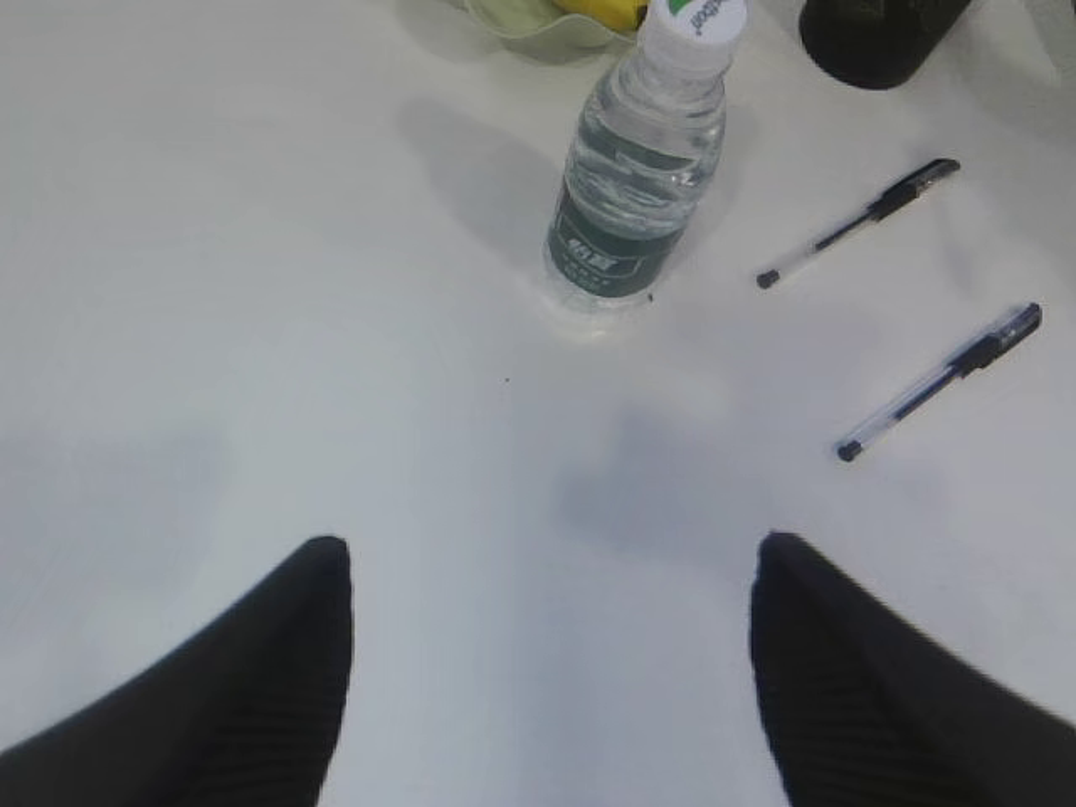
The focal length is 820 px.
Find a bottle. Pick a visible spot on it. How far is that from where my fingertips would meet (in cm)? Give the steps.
Where the fingertips would meet: at (554, 593), depth ≈ 12.0 cm
Bottle: at (644, 152), depth ≈ 30.8 cm
Forward = object depth - fingertip depth = 30.8 - 12.0 = 18.8 cm
Right of the fingertips ≈ 3.7 cm
Down from the fingertips ≈ -11.5 cm
Total distance = sqrt(forward^2 + right^2 + down^2) = sqrt(18.8^2 + 3.7^2 + (-11.5)^2) = 22.3 cm
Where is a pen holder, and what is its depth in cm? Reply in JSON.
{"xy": [868, 42], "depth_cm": 47.1}
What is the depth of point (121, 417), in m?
0.368
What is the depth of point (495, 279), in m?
0.417
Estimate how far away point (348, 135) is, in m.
0.434
